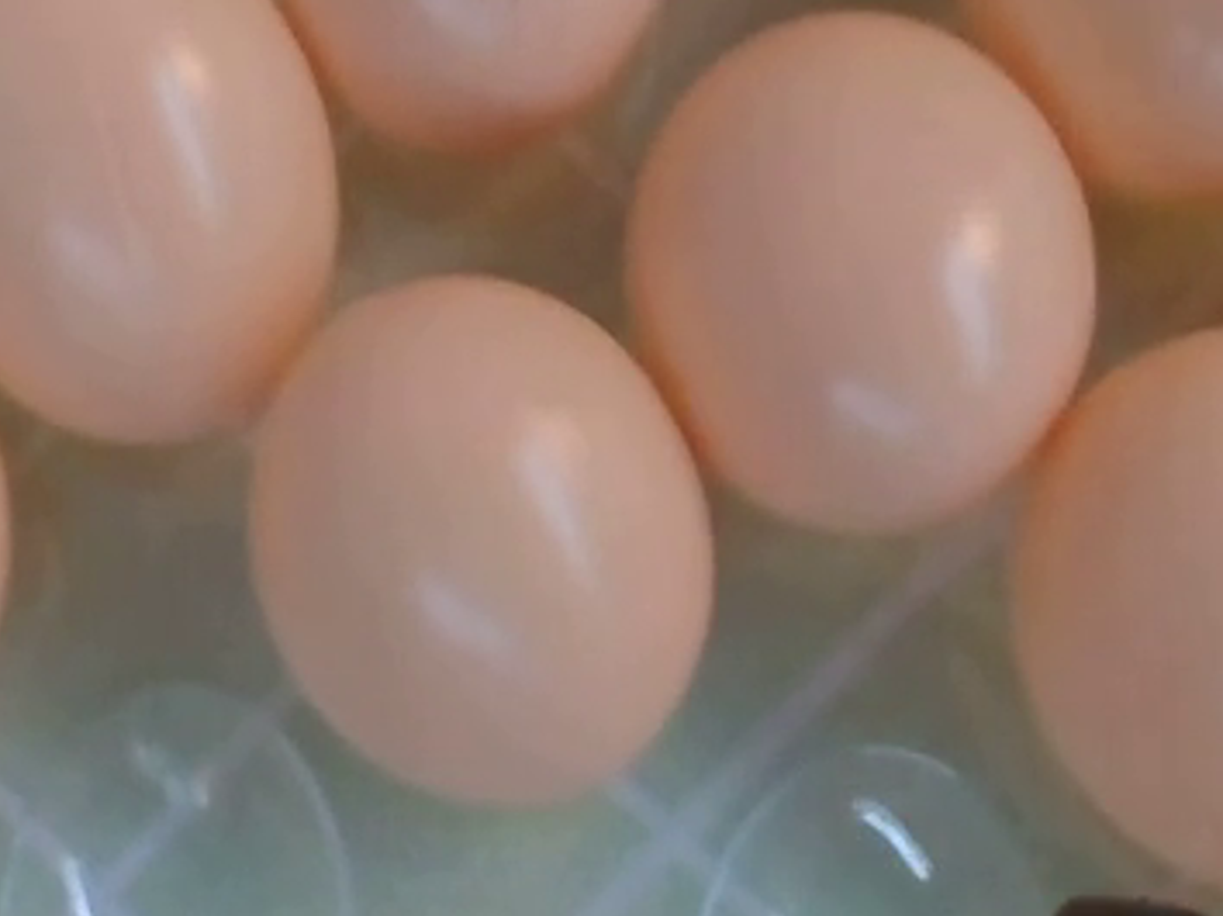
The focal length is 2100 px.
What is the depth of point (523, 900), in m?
0.217
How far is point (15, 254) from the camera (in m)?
0.187
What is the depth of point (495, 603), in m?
0.179
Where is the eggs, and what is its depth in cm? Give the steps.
Location: (481, 534)
Endpoints: (481, 278), (481, 803)
Apparent size = 803 − 278 = 525 px
True size ≈ 4.7 cm
Distance = focal length × true size / apparent size = 2100 × 4.7 / 525 = 18.8 cm
